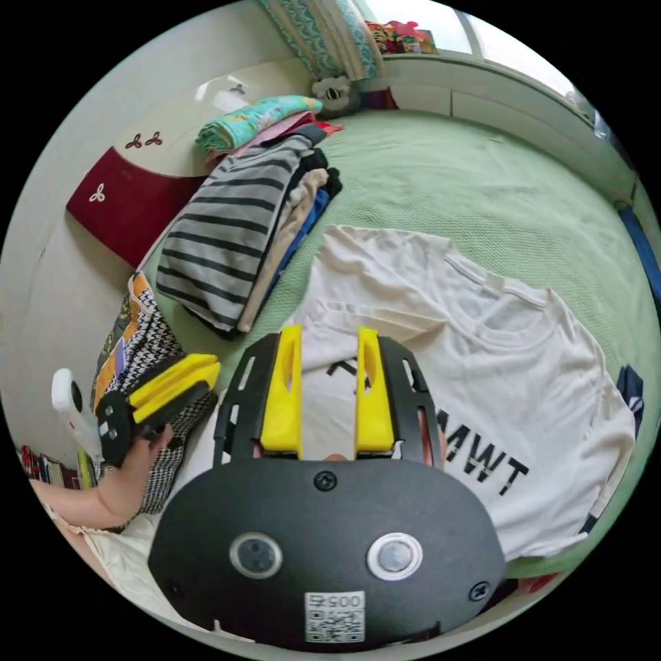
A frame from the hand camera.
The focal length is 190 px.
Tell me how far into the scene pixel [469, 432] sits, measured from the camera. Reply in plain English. Maybe 163 mm.
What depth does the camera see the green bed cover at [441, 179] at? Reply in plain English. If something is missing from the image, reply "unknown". 300 mm, roughly.
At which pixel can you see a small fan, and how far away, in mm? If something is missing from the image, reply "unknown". unknown
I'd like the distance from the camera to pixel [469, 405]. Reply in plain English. 174 mm, roughly.
